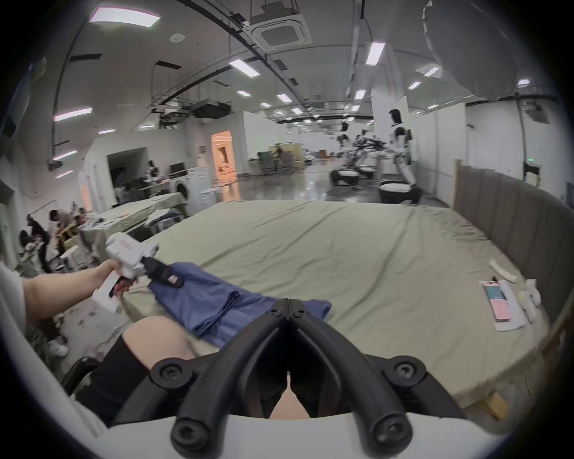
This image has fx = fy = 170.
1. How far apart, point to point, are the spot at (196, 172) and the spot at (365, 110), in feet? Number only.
26.7
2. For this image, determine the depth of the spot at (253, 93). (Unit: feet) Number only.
22.8
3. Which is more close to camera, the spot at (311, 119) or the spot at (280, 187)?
spot at (280, 187)
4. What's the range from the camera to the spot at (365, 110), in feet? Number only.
20.9
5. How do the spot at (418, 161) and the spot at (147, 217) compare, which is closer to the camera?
spot at (147, 217)
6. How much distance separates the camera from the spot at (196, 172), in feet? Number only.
8.6
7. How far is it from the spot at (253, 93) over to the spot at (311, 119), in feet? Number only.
11.1
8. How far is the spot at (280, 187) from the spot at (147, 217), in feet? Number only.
11.8
